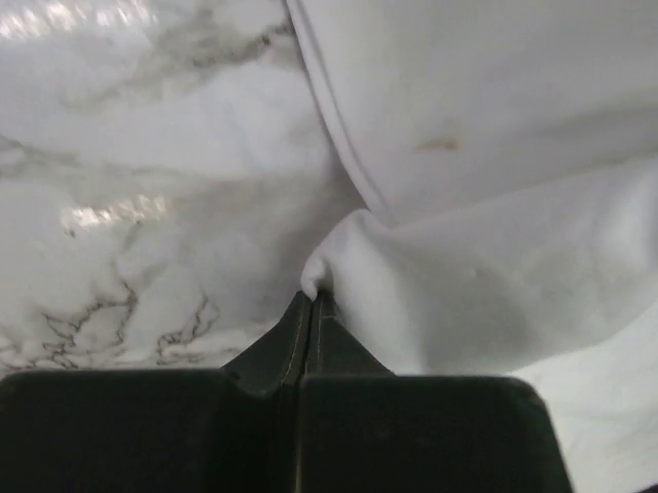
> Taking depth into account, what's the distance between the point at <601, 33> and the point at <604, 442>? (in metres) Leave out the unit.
0.242
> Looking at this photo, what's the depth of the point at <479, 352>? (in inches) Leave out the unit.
5.9
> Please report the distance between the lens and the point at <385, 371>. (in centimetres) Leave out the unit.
7.9
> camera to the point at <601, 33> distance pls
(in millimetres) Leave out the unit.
125
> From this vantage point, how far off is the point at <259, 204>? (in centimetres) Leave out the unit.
13.1
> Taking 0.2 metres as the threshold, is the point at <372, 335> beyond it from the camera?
no
